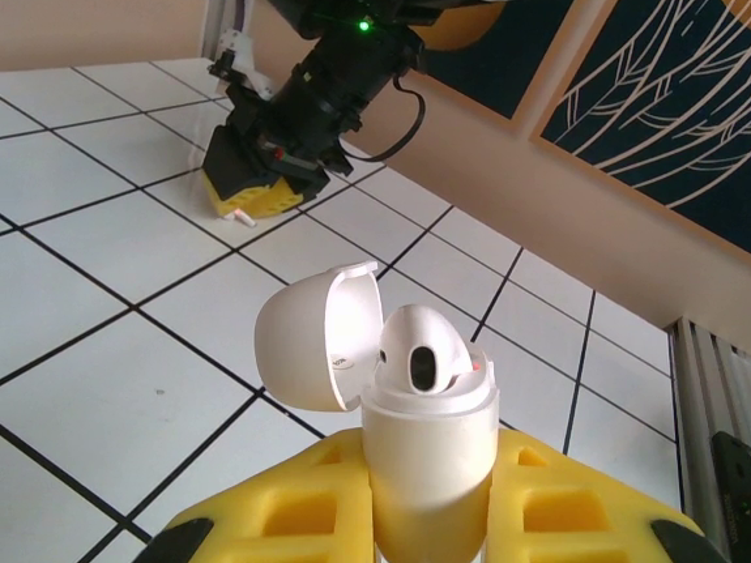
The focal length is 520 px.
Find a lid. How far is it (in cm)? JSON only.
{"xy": [320, 325], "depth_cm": 8.0}
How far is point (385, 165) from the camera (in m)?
0.659
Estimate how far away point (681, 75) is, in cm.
56.2
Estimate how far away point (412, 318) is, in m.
0.075
